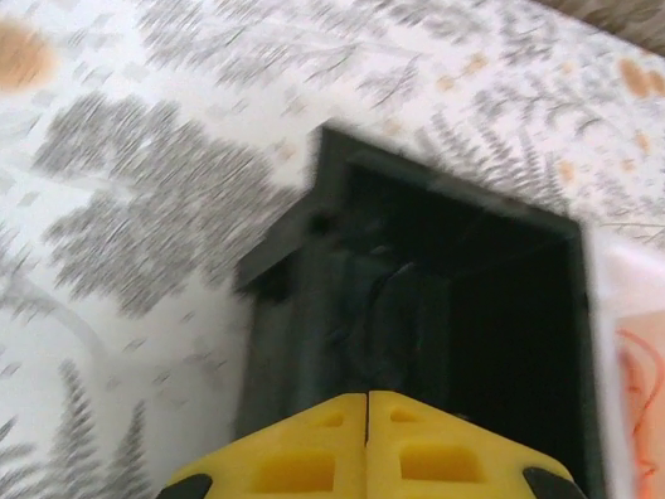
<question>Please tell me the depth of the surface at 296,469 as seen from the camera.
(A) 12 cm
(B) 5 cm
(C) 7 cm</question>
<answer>(C)</answer>
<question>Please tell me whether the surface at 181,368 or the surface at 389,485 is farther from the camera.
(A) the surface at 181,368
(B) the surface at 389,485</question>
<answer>(A)</answer>
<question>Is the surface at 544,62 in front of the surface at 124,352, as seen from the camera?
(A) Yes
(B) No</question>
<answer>(B)</answer>
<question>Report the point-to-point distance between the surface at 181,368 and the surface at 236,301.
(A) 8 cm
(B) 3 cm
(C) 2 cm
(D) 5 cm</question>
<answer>(B)</answer>
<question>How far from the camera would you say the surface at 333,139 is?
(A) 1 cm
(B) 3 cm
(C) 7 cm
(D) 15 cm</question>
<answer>(D)</answer>
